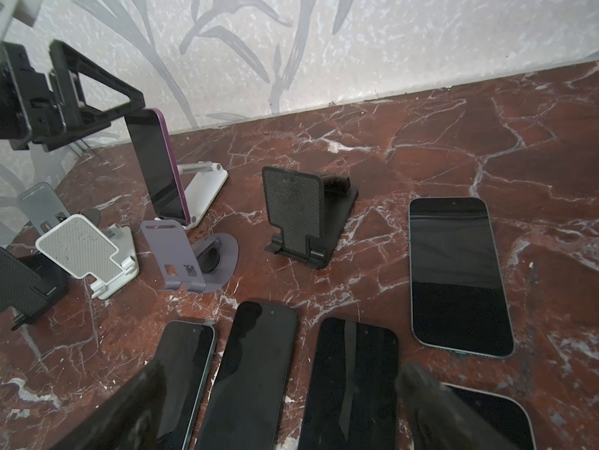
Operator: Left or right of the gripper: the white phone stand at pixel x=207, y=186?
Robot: My answer: left.
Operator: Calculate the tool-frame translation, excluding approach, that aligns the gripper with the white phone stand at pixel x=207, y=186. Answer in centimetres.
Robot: You'd move 11.3 centimetres to the left and 4.5 centimetres down.
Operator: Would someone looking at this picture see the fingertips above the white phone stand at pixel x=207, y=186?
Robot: No.
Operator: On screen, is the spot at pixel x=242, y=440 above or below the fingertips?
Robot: The spot at pixel x=242, y=440 appears below the fingertips in the picture.
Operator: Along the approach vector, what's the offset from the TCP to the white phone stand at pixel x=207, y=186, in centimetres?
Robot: 33.7 centimetres along the approach axis.
